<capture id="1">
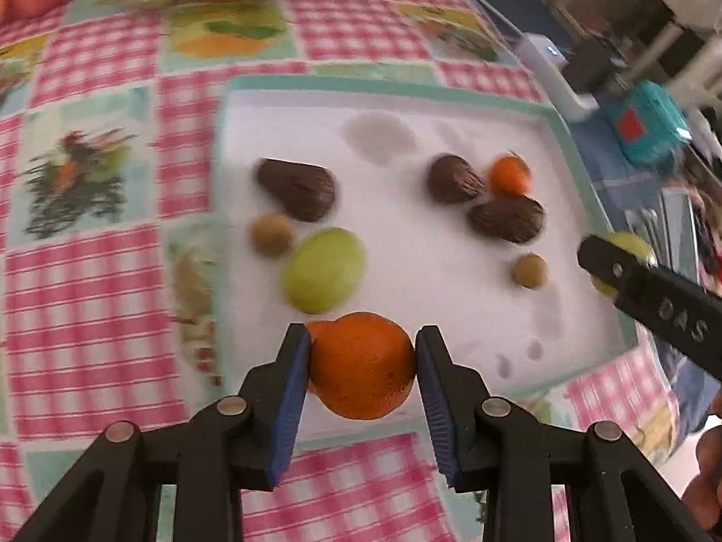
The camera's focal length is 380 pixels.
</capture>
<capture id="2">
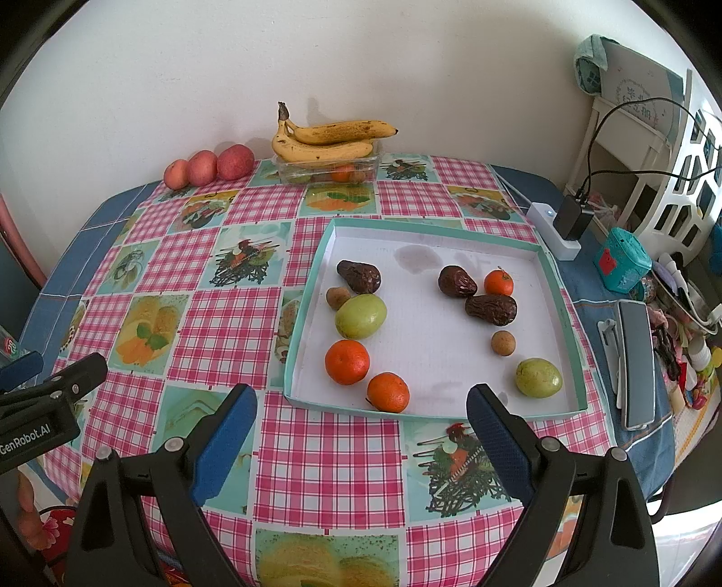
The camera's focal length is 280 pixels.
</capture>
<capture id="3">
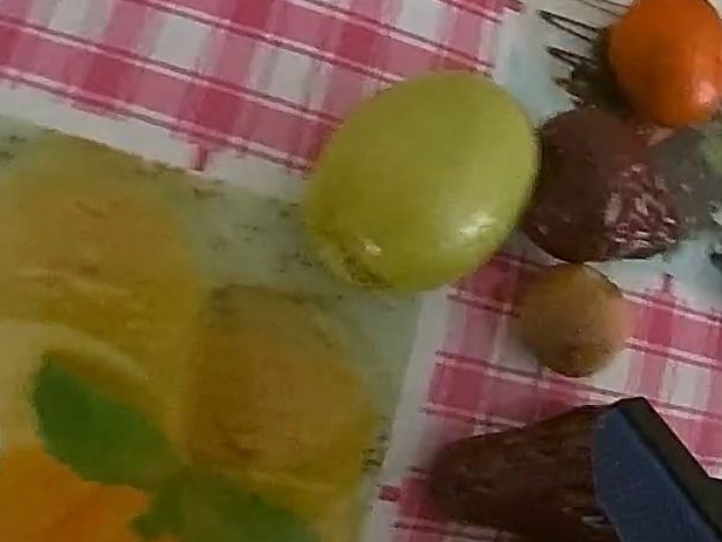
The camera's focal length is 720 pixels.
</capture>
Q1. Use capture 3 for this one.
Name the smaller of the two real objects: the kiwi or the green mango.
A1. the kiwi

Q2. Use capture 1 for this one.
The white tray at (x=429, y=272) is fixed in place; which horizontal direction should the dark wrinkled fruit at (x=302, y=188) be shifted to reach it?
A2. right

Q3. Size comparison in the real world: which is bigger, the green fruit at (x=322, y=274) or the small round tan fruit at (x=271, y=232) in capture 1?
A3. the green fruit

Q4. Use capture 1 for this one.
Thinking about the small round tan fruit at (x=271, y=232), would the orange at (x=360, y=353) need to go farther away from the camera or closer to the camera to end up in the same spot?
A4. farther

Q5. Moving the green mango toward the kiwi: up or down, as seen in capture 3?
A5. down

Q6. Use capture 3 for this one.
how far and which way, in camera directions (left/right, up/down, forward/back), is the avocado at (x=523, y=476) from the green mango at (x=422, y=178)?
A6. 2.3 cm right, then 5.9 cm down, then 0.4 cm forward

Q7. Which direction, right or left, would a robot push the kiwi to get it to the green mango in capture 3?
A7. left

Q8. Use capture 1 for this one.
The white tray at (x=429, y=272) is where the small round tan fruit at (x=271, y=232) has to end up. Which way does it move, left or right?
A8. right

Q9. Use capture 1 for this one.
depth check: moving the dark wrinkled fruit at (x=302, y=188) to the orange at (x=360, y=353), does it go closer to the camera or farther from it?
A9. closer

